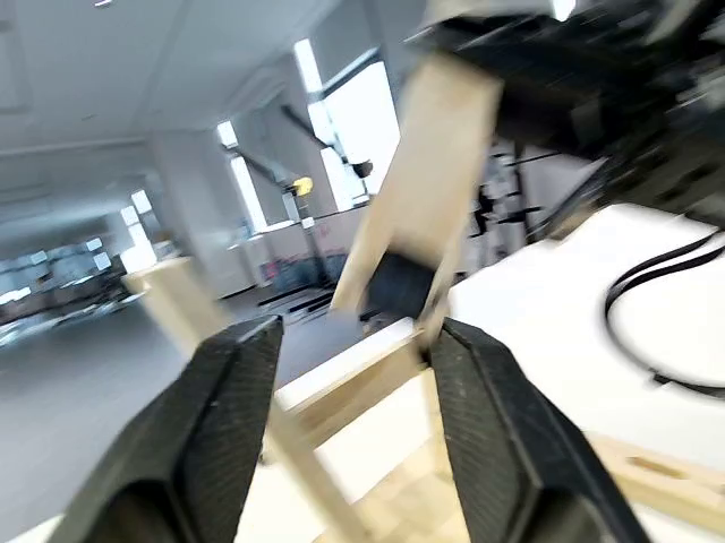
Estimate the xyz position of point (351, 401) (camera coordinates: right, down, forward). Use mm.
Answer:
(-6, 62, 201)

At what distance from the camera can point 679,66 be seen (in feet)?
0.41

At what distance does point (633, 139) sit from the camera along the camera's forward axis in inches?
5.13

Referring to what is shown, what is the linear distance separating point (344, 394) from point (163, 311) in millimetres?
105

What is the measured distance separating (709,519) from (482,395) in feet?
0.82

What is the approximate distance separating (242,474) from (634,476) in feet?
0.88

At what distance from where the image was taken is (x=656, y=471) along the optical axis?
0.737 ft

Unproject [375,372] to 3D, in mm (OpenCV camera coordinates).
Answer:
(8, 48, 214)

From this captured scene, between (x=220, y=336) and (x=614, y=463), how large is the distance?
0.28 meters

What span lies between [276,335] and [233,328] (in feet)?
0.05

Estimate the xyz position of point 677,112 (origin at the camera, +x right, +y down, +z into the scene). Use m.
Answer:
(0.114, -0.067, 0.123)

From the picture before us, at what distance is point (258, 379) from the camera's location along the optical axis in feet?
0.27

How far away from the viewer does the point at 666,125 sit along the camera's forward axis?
0.12 m

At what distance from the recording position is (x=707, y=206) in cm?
13.1

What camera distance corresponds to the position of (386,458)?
33.0cm

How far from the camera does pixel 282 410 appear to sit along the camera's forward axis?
16.1 centimetres

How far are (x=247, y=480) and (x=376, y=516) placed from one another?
21.6 centimetres

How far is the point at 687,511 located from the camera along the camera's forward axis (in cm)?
20.3
